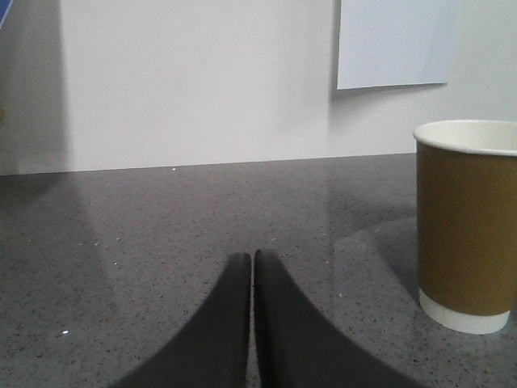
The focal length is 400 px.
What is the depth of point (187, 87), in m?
0.649
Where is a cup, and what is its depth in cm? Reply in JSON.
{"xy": [464, 234], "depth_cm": 24.3}
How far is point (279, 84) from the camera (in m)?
0.645
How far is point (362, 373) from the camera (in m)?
0.061
